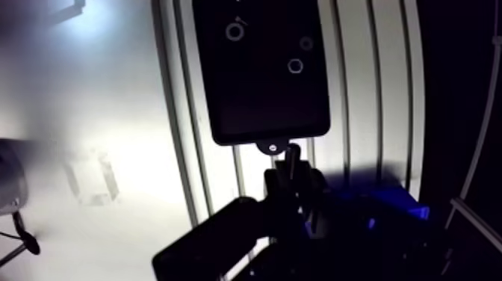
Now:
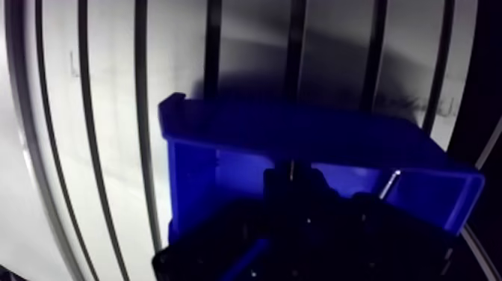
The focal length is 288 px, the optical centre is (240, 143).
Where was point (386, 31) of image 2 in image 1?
[383, 154]
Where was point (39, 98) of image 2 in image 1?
[206, 212]
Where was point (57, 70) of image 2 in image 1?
[222, 197]
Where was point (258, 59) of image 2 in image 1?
[332, 179]
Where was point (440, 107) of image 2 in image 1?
[412, 176]
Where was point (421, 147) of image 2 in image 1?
[403, 202]
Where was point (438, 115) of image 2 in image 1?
[411, 180]
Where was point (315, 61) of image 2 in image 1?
[356, 175]
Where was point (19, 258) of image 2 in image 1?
out of view
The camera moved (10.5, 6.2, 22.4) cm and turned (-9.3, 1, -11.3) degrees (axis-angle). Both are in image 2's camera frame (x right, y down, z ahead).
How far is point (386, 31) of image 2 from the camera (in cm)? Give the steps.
Match in image 1: (383, 154)
Lens distortion: too large to triangulate
Depth ≈ 14.8 cm
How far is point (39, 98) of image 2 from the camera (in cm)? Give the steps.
Match in image 1: (206, 212)
Lens distortion: too large to triangulate
Depth ≈ 20.4 cm
